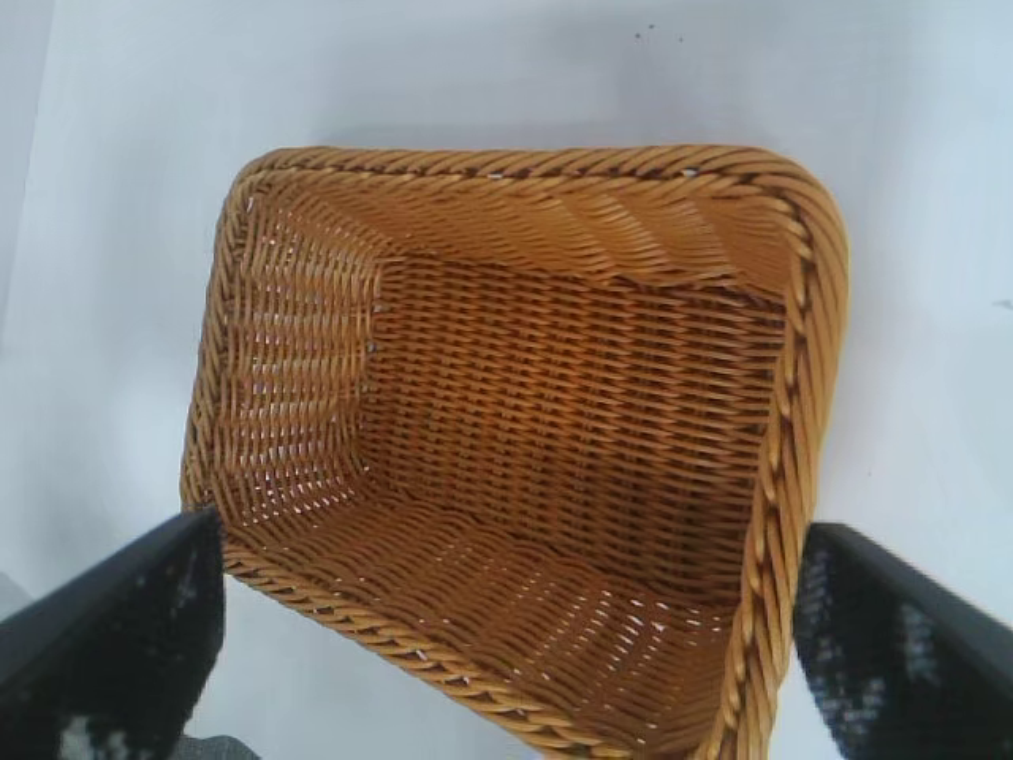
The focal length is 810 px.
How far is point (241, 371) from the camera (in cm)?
37.0
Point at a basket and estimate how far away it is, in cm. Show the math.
Pixel: (523, 163)
Endpoints: (466, 705), (550, 151)
Size in pixels = √((550 - 466)² + (705 - 151)²) = 560 px
Actual size ≈ 18.4 cm
Depth = focal length × actual size / size in pixels = 810 × 18.4 / 560 = 26.6 cm
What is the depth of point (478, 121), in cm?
38.1
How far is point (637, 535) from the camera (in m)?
0.32
